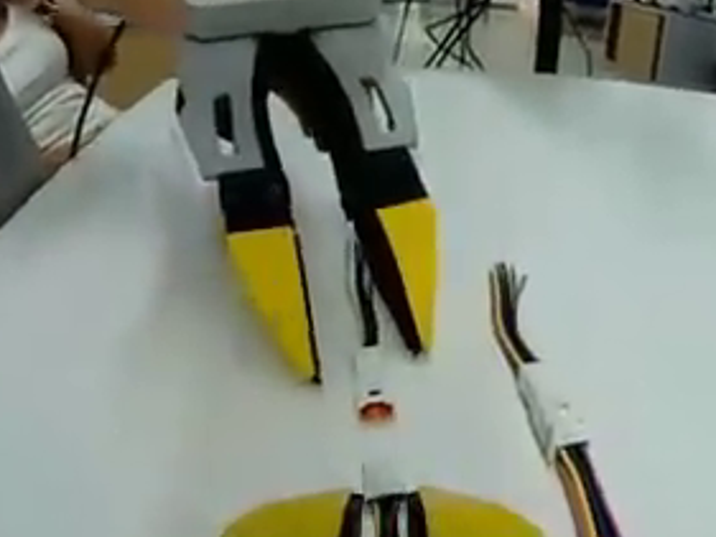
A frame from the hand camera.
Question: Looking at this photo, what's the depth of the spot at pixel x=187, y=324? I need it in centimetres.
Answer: 19.1

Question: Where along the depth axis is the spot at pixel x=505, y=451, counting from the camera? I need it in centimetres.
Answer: 14.2

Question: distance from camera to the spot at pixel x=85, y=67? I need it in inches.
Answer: 31.6

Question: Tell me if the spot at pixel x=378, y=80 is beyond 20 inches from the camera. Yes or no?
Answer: no

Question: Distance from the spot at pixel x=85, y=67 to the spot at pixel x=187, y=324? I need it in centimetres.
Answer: 82.5

